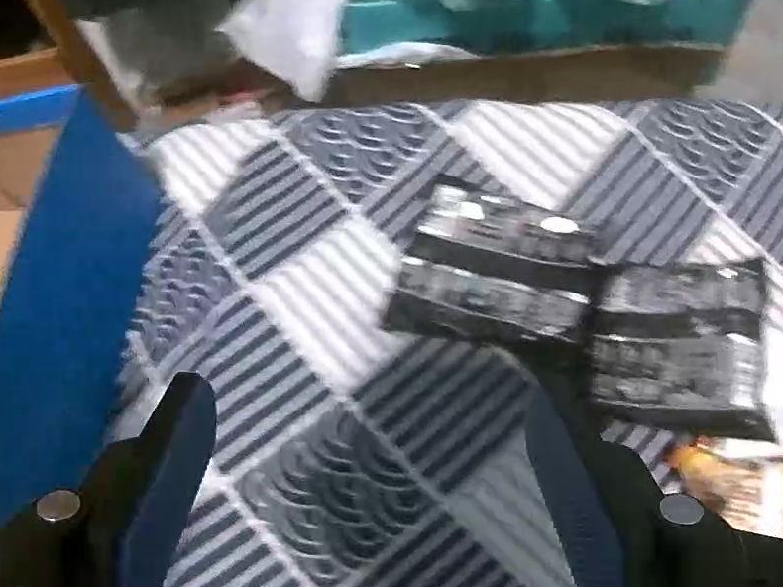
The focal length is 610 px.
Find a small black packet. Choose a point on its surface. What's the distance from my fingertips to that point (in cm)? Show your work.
Where the fingertips would meet: pixel (374, 403), depth ≈ 12.9 cm
Small black packet: pixel (491, 270), depth ≈ 29.6 cm
Ahead = object depth - fingertip depth = 29.6 - 12.9 = 16.7 cm
Right of the fingertips ≈ 5.9 cm
Down from the fingertips ≈ -1.9 cm
Straight-line distance = sqrt(ahead^2 + right^2 + down^2) = sqrt(16.7^2 + 5.9^2 + (-1.9)^2) = 17.8 cm
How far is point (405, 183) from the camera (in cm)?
34.7
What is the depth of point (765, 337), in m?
0.233
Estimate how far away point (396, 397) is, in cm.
29.4
